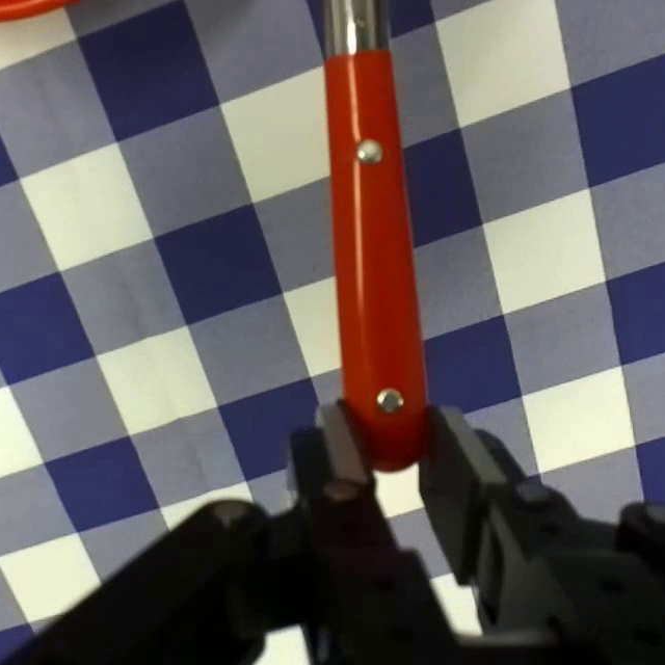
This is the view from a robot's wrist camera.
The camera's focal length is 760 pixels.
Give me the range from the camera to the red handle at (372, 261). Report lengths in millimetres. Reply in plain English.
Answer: The red handle at (372, 261) has a depth from the camera of 162 mm.
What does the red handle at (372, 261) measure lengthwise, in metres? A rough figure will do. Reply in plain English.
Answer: The physical length of the red handle at (372, 261) comes to roughly 0.09 m.
